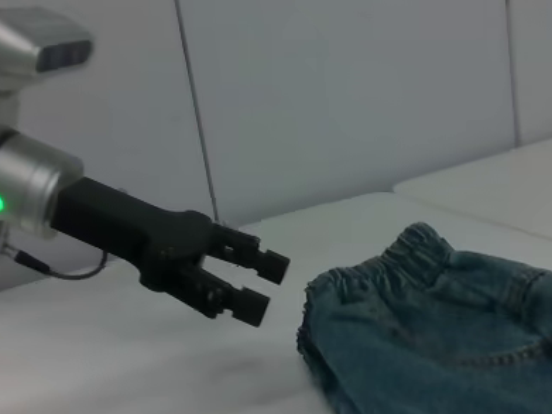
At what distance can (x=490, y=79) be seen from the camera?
0.989 m

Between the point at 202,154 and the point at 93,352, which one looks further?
the point at 202,154

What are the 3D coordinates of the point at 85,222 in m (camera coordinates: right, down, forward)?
(-0.113, 0.009, 0.504)

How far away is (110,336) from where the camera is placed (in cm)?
67.1

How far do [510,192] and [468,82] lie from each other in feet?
0.537

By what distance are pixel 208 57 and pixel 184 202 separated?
0.152 m

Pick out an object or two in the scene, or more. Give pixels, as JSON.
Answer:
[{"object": "ruffled band", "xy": [387, 262]}]

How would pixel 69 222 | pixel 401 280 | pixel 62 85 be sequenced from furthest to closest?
1. pixel 62 85
2. pixel 401 280
3. pixel 69 222

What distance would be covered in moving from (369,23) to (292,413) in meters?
0.517

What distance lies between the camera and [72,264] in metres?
0.862

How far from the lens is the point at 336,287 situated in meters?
0.620

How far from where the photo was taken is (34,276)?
84.9 centimetres

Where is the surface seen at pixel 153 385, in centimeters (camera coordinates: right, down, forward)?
(-8.3, 12.0, 57.7)

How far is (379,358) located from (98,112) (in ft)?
1.362

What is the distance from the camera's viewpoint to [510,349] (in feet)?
1.756

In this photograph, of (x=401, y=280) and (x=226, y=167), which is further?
(x=226, y=167)

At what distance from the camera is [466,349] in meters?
0.544

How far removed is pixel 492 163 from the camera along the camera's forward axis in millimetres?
1001
